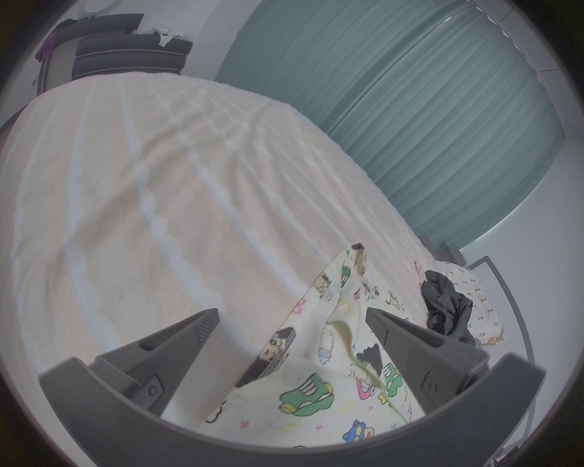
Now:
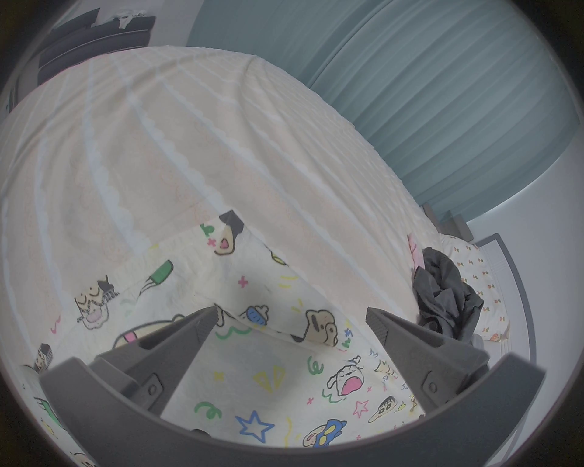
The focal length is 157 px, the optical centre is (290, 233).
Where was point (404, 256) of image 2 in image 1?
[414, 275]
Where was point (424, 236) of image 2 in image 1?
[425, 263]
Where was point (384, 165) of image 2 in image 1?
[391, 206]
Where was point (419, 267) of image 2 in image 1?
[424, 282]
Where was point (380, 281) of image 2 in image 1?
[405, 286]
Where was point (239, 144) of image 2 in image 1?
[335, 203]
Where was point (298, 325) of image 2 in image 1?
[386, 297]
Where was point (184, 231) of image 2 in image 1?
[340, 253]
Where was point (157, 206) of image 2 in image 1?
[325, 239]
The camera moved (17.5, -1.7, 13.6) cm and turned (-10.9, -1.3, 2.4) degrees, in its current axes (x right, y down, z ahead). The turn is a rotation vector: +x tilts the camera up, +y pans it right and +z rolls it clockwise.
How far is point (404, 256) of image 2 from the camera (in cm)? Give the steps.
In image 1: (414, 275)
Lens distortion: too large to triangulate
Depth ≈ 33.1 cm
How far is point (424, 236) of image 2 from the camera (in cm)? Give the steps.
In image 1: (425, 263)
Lens distortion: too large to triangulate
Depth ≈ 54.6 cm
